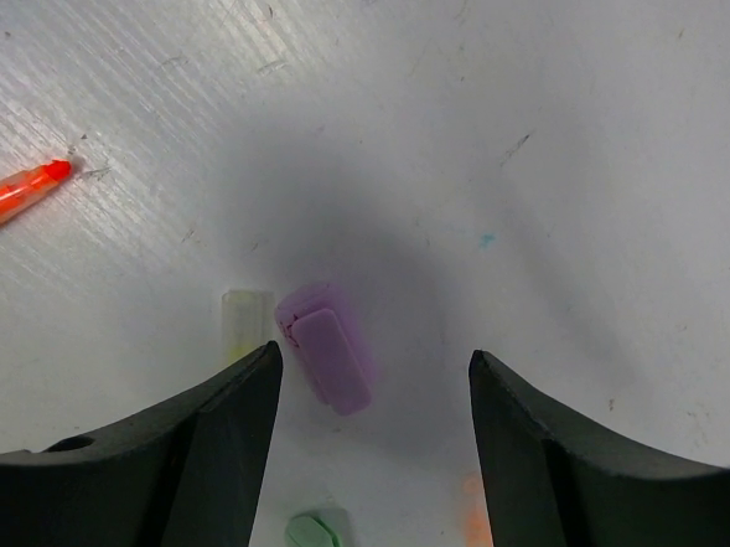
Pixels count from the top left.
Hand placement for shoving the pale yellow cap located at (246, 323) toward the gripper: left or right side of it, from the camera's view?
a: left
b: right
a

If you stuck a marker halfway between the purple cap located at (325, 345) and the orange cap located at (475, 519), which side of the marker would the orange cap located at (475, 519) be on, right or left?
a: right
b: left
a

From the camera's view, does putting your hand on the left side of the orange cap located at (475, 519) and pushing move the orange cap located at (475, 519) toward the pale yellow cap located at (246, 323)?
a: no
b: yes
a

